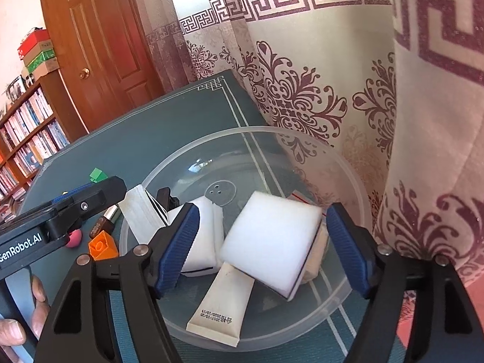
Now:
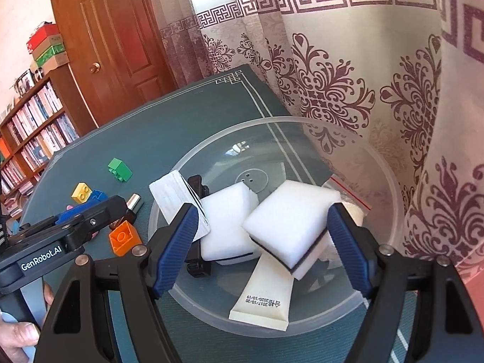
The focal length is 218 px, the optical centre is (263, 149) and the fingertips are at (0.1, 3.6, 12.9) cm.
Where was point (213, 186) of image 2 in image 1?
[183, 198]
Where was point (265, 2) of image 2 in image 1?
[235, 8]
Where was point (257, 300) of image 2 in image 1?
[210, 315]
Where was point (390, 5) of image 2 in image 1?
[359, 5]
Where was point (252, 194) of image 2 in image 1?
[216, 207]
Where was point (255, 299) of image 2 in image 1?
[209, 314]
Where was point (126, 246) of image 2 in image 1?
[103, 255]
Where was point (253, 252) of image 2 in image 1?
[213, 267]
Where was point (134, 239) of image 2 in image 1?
[109, 249]
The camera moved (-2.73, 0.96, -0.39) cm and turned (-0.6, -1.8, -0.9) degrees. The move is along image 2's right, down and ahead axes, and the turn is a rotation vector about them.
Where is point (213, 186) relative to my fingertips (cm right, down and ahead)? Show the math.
In image 1: (183, 198)
Lens distortion: too large to triangulate
Estimated depth ≈ 24.1 cm
Right of the camera ≈ -5.6 cm
Down from the camera ≈ 4.3 cm
From the fingertips = (right, down, depth) - fingertips = (-5.6, 4.3, 24.1) - (0.1, 3.6, 12.9) = (-5.7, 0.7, 11.2) cm
Between the fingers? no
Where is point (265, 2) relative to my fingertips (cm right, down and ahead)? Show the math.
In image 1: (235, 8)
Lens distortion: too large to triangulate
Estimated depth ≈ 23.8 cm
Right of the camera ≈ 0.3 cm
Down from the camera ≈ -19.3 cm
From the fingertips = (right, down, depth) - fingertips = (0.3, -19.3, 23.8) - (0.1, 3.6, 12.9) = (0.2, -22.9, 10.9) cm
Between the fingers? no
